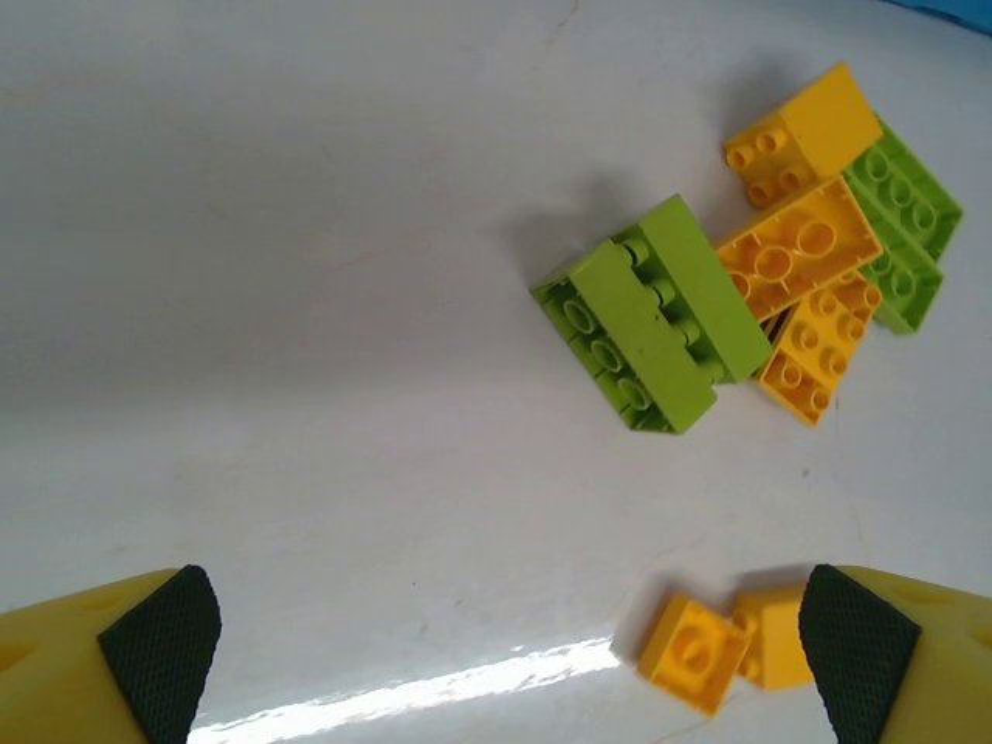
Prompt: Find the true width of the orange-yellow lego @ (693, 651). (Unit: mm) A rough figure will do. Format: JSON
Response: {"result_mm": 33}

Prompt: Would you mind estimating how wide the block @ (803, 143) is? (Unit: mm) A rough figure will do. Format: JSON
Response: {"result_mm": 29}

